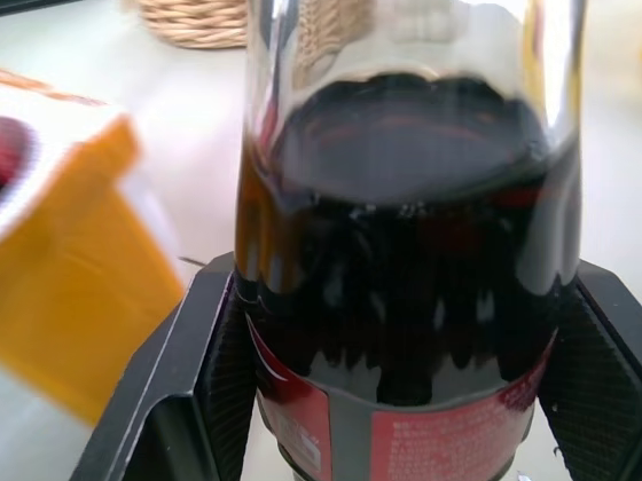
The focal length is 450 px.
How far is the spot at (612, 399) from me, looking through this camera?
0.061 metres
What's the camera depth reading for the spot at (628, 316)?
0.065 metres
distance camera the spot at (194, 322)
0.066 metres
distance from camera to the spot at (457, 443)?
0.061 metres
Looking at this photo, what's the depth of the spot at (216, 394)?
0.062 metres
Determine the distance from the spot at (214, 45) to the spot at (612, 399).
0.375 metres
